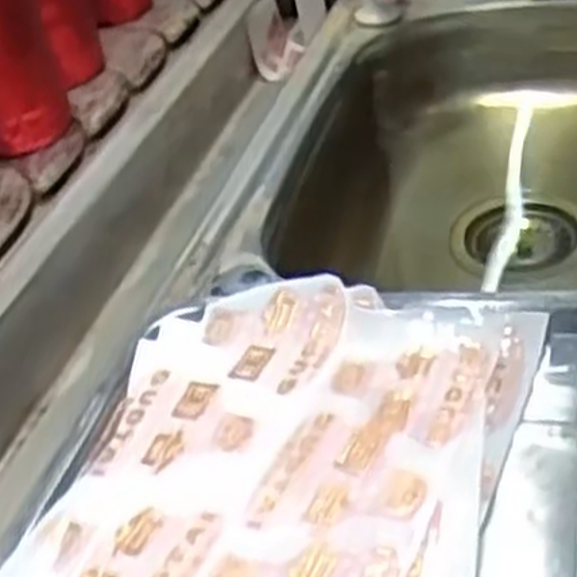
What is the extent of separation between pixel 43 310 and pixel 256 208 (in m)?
0.159

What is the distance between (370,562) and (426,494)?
0.136ft

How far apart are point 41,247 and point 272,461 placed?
208 mm

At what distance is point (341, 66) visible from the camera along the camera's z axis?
852 mm

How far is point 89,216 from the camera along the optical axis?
25.78 inches

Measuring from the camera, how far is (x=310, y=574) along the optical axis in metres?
0.438

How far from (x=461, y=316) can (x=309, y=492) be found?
0.124m

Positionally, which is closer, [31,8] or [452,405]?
[452,405]

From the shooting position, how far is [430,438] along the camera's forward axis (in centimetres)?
48.7

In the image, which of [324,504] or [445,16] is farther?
[445,16]

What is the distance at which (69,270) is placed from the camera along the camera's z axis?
0.633 meters

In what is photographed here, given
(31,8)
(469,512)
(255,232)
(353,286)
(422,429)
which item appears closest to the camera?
(469,512)

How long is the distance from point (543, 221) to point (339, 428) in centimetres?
30.3

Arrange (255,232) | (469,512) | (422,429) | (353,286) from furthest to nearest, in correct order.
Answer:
1. (255,232)
2. (353,286)
3. (422,429)
4. (469,512)

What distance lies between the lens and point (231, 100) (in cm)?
85.8

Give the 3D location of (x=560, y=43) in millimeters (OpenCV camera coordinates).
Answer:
(233, -210, 884)

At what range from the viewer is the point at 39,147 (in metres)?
0.757

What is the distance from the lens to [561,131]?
0.796 meters

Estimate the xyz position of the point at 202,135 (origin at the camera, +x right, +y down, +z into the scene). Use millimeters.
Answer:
(-64, -115, 802)

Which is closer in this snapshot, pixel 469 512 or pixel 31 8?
pixel 469 512

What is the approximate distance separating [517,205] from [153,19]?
14.54 inches

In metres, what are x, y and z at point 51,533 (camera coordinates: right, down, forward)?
(-0.100, 0.103, 0.481)

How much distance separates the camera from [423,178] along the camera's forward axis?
817 millimetres
